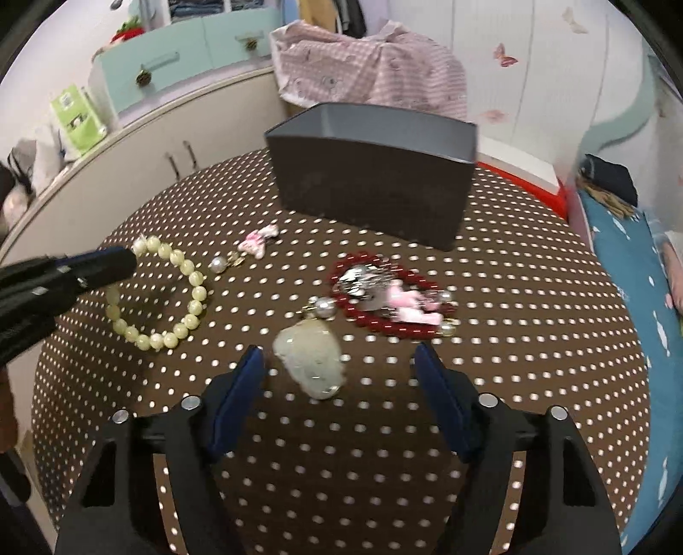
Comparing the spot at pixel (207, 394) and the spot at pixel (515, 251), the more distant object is the spot at pixel (515, 251).
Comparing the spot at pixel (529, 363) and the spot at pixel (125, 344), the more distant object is the spot at pixel (125, 344).
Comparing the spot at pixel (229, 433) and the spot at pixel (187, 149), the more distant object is the spot at pixel (187, 149).
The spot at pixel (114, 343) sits fourteen centimetres from the camera.
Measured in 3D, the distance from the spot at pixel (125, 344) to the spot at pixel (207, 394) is thirteen centimetres.
